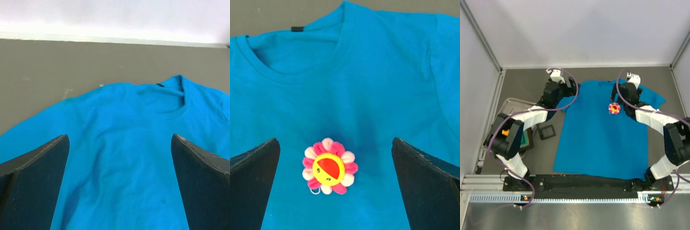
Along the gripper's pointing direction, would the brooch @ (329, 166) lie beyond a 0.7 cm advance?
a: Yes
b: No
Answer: a
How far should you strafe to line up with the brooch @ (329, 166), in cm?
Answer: left 0.9 cm
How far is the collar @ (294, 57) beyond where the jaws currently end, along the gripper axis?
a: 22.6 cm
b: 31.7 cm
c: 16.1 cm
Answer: c
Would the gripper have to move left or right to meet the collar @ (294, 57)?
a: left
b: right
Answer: a
